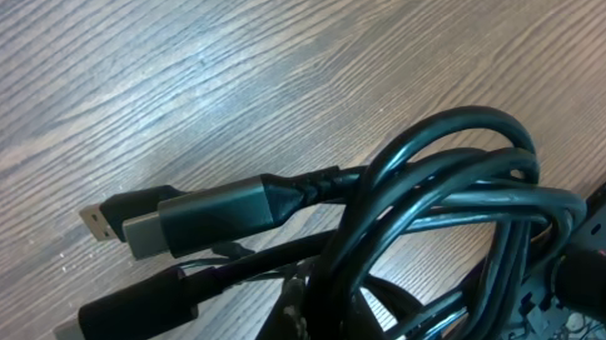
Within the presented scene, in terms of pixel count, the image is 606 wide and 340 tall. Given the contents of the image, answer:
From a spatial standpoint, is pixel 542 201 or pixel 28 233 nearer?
pixel 542 201

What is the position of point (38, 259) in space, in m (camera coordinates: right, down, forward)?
(-0.197, 0.067, 0.318)

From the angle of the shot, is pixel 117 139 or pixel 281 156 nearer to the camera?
pixel 117 139

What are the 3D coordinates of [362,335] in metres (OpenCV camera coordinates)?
(0.010, 0.028, 0.068)

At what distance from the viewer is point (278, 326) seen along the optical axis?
0.071 m

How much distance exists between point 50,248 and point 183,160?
0.379 ft

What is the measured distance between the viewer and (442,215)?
0.299 ft

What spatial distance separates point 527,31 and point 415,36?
0.135 m

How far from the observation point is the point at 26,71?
1.010ft

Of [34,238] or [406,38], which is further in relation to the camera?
[406,38]

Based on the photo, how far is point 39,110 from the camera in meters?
0.311

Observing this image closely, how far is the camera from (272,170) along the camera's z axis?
35.5cm

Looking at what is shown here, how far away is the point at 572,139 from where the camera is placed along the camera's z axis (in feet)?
1.410

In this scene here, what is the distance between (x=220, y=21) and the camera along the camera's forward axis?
337 mm

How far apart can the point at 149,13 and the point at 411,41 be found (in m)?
0.229

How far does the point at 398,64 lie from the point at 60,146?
0.950 feet

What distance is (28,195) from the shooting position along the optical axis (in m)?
0.313
